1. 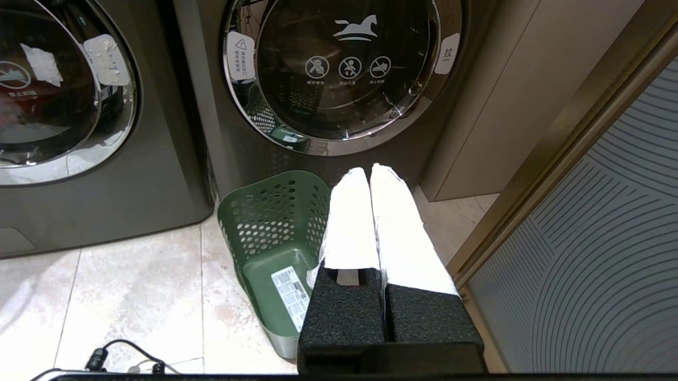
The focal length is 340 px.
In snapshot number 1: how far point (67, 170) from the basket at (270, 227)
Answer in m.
0.492 meters
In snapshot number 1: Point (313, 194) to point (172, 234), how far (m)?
0.490 meters
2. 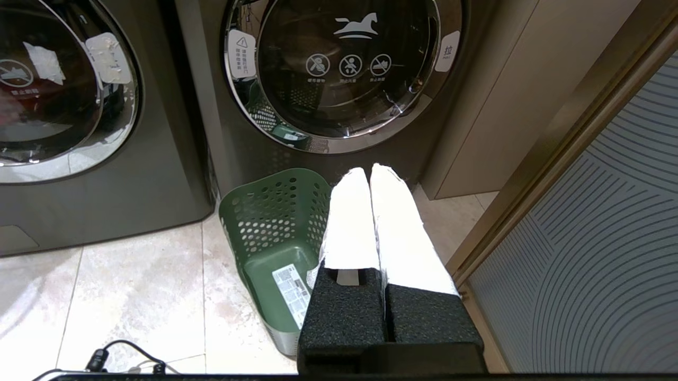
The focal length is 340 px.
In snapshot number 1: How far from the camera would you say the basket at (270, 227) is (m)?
0.967 meters
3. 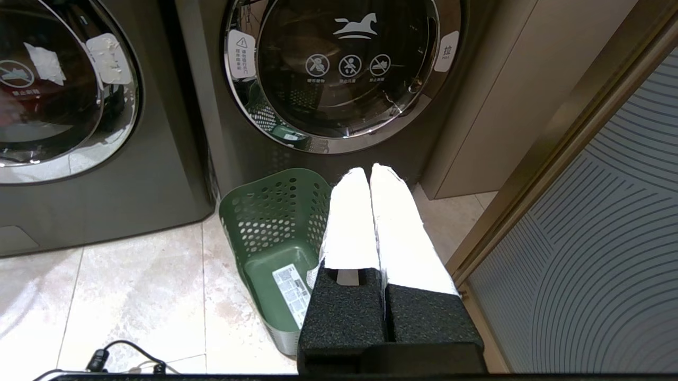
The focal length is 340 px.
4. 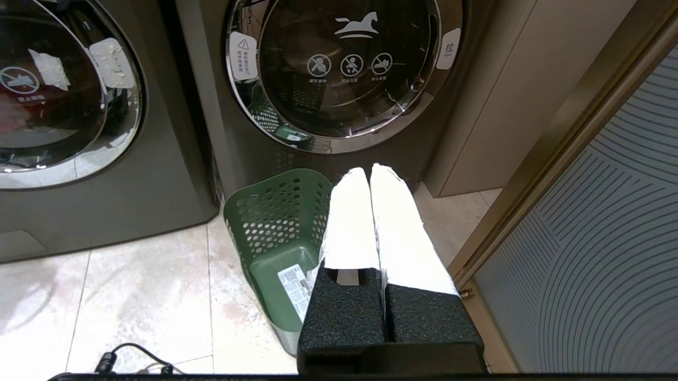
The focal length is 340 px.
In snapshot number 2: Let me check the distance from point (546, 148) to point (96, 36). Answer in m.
0.815 meters
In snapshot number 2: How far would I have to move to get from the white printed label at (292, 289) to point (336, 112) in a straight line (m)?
0.513 meters
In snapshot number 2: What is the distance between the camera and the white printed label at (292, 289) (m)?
0.980 meters
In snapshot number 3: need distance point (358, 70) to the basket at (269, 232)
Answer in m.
0.509 meters
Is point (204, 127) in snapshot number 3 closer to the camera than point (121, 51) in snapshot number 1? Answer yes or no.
no
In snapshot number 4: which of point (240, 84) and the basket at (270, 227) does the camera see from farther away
the basket at (270, 227)
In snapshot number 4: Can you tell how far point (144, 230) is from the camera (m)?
1.015 meters
